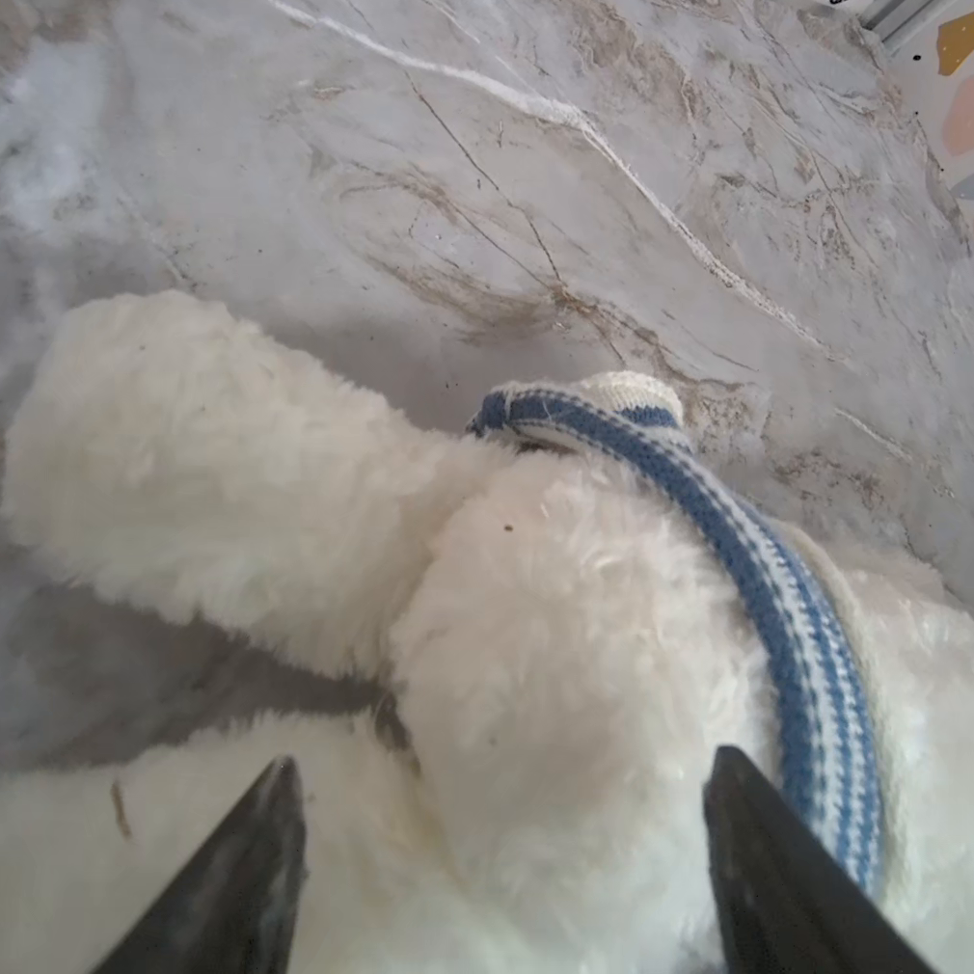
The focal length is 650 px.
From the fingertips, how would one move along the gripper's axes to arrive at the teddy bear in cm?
right: 1.7 centimeters, up: 0.4 centimeters and forward: 3.0 centimeters
